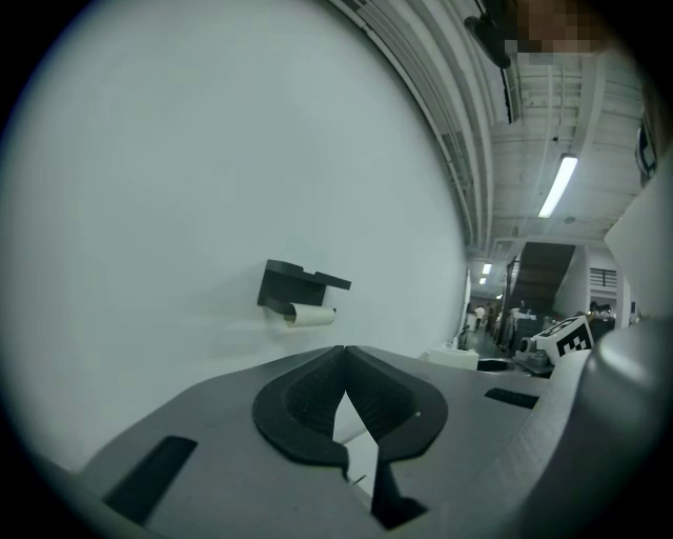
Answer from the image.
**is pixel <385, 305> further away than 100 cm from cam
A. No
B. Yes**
A

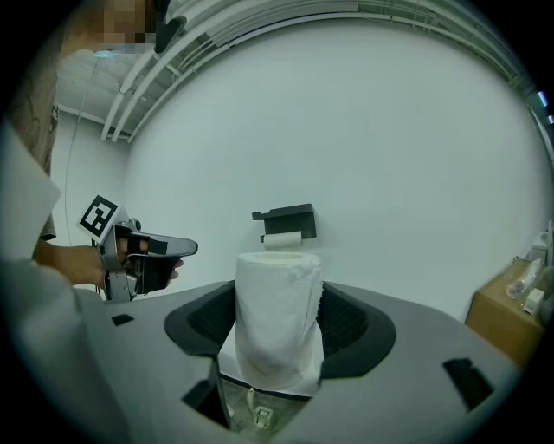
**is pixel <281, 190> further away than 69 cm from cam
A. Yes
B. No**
B

